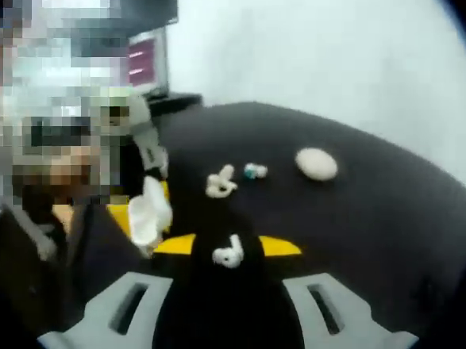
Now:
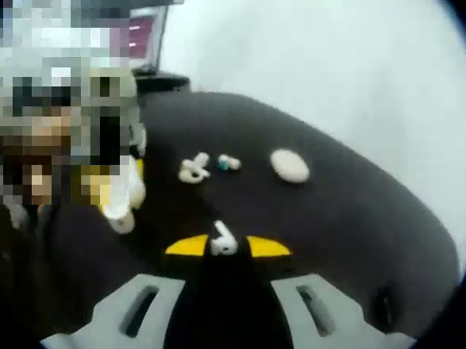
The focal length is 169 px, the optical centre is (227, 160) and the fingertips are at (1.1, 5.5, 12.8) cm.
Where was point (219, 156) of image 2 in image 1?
[245, 166]
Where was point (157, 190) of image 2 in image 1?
[184, 210]
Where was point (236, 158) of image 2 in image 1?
[262, 165]
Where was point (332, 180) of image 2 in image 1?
[362, 172]
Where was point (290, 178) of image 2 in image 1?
[318, 177]
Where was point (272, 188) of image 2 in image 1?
[301, 190]
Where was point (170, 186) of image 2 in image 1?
[198, 203]
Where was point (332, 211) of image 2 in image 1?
[363, 205]
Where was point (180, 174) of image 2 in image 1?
[207, 190]
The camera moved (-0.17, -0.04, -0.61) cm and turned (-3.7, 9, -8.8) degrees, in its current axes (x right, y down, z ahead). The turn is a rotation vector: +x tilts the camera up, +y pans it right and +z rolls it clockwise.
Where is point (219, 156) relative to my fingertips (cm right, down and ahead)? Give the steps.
Match in image 1: (245, 166)
Lens distortion: small
With the camera's turn undone = (245, 166) rotated by (3.7, -9, 8.8) degrees = (218, 156)
Shift in x = 218 - 219 = -1 px, too small to triangulate
Depth: about 24.9 cm
Right of the camera = (x - centre x) * depth / focal length = (219 - 227) * 24.9 / 169 = -1.2 cm
Down from the camera = (y - centre y) * depth / focal length = (156 - 160) * 24.9 / 169 = -0.6 cm
Offset = (right, down, depth) - fingertips = (-1.2, -0.6, 24.9) - (1.1, 5.5, 12.8) = (-2.3, -6.1, 12.1) cm
Between the fingers? no
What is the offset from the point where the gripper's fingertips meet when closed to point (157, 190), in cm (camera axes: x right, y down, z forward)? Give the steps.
Match in image 1: (184, 210)
Lens distortion: small
With the camera's turn undone = (184, 210) rotated by (3.7, -9, 8.8) degrees = (149, 191)
Shift in x = 149 - 157 = -8 px, too small to triangulate
Depth: about 16.7 cm
Right of the camera: about -7.5 cm
Down from the camera: about 3.2 cm
Offset = (right, down, depth) - fingertips = (-7.5, 3.2, 16.7) - (1.1, 5.5, 12.8) = (-8.6, -2.3, 3.9) cm
Between the fingers? no
